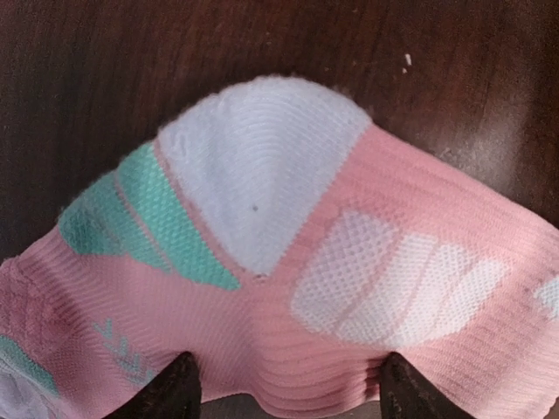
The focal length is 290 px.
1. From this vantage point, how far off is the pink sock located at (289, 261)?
It's 8.3 cm away.
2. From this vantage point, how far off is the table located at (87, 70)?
It's 6.4 cm away.
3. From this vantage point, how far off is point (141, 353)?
It's 9.3 cm away.
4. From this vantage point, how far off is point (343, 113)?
It's 7.0 cm away.
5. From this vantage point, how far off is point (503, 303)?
It's 8.9 cm away.
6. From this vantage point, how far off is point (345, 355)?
It's 9.1 cm away.
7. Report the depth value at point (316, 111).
Somewhere near 7.1 cm.
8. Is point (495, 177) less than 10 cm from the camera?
yes
